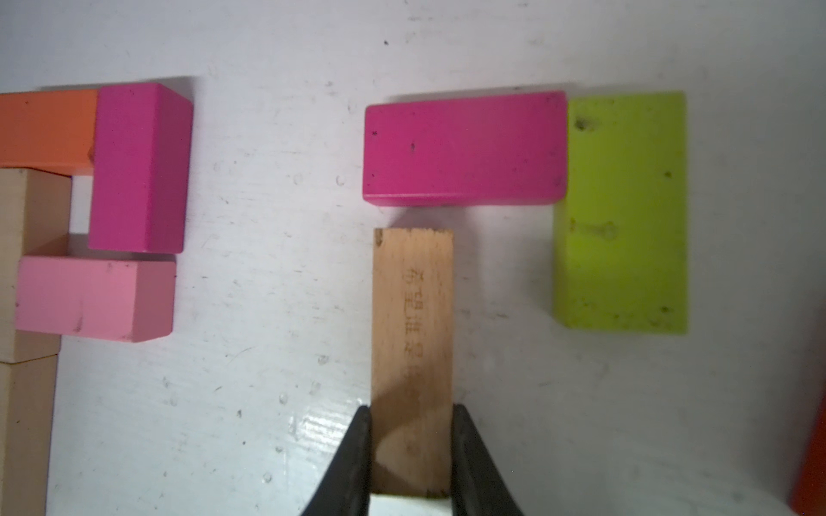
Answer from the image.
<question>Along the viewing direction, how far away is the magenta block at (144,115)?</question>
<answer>10.8cm</answer>
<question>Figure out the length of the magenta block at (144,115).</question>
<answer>5.9cm</answer>
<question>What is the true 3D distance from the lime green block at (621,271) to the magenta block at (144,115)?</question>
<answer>16.7cm</answer>
